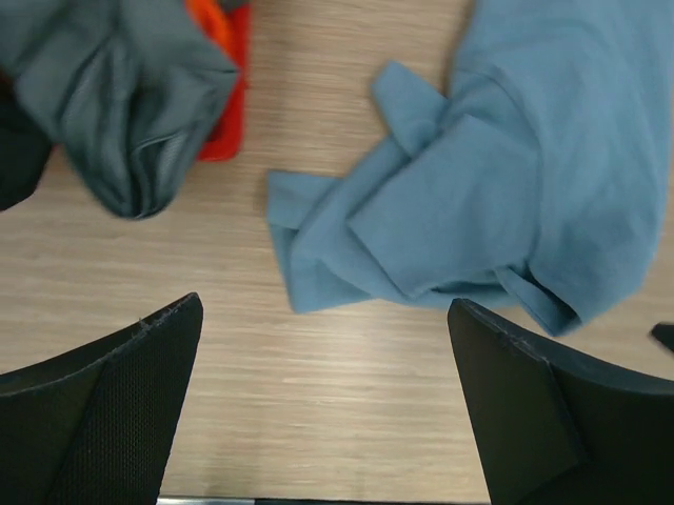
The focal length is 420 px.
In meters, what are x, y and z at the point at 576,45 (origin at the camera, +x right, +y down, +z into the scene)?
(0.209, -0.183, 0.358)

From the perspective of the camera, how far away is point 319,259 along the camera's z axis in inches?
15.05

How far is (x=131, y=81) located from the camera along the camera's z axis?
25.9 cm

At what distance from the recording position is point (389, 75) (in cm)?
36.9

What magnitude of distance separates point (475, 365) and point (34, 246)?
399 millimetres

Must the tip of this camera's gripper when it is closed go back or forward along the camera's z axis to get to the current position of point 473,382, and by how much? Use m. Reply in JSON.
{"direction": "back", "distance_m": 0.024}

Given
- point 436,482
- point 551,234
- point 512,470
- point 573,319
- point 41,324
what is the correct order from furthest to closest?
point 436,482, point 41,324, point 551,234, point 573,319, point 512,470

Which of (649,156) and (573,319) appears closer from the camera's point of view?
(573,319)

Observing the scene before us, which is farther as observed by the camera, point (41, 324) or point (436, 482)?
point (436, 482)

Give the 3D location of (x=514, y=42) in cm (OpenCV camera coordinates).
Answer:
(15.0, -18.1, 34.9)

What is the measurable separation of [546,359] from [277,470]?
372mm

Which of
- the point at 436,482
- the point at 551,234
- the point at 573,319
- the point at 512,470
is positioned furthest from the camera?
the point at 436,482

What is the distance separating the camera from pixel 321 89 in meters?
0.372

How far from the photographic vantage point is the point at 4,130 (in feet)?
0.875

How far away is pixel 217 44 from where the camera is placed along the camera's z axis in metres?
0.263

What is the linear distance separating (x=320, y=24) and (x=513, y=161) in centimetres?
20.8

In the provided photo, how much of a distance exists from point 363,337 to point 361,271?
0.206ft

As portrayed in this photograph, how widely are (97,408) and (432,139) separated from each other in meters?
0.332

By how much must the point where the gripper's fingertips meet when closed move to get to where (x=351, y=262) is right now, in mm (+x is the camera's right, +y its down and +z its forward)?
(15, -11, 233)

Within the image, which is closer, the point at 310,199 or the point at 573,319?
the point at 573,319

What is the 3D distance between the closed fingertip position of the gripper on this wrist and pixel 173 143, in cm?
18.0

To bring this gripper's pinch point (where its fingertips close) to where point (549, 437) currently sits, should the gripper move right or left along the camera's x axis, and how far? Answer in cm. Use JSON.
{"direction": "right", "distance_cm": 4.6}

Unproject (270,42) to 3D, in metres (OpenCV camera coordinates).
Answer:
(-0.061, -0.190, 0.367)

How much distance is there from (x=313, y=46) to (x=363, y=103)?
68 millimetres

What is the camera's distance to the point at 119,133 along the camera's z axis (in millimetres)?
265

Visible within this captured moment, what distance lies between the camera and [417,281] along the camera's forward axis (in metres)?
0.363

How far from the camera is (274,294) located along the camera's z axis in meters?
0.383
